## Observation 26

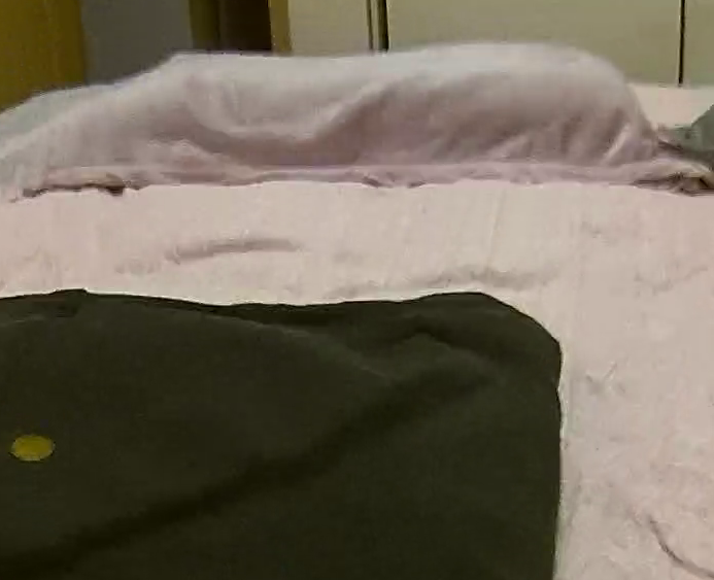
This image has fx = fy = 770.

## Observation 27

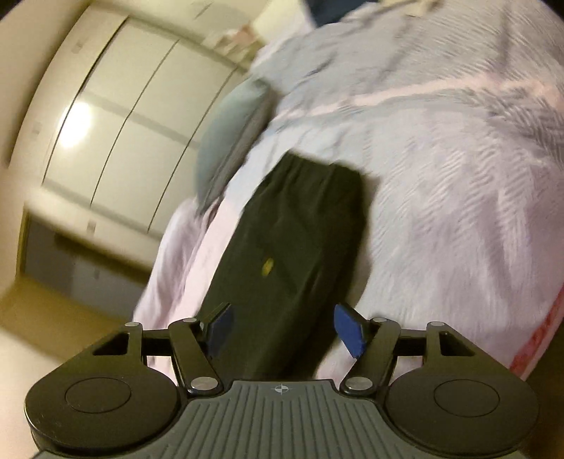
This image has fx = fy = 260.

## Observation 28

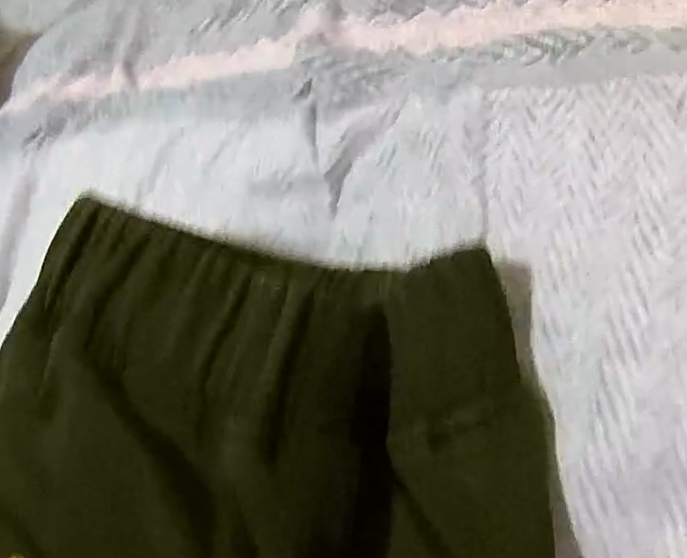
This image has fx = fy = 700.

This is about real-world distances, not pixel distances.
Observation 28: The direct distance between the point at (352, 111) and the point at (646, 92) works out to 12 cm.
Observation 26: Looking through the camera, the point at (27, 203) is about 75 cm away.
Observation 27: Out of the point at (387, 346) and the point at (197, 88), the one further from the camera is the point at (197, 88).
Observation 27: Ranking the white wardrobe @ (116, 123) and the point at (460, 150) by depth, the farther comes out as the white wardrobe @ (116, 123).
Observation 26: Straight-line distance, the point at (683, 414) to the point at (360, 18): 156 cm.
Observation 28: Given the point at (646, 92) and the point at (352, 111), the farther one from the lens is the point at (352, 111).
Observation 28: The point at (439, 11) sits 28 cm from the camera.
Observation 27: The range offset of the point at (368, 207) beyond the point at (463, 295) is 8 cm.
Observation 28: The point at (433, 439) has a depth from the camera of 19 cm.
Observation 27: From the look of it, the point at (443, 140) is 17 cm from the camera.
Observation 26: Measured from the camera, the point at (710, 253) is 53 cm away.
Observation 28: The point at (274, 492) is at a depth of 18 cm.
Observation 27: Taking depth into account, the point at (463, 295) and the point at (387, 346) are 8 cm apart.
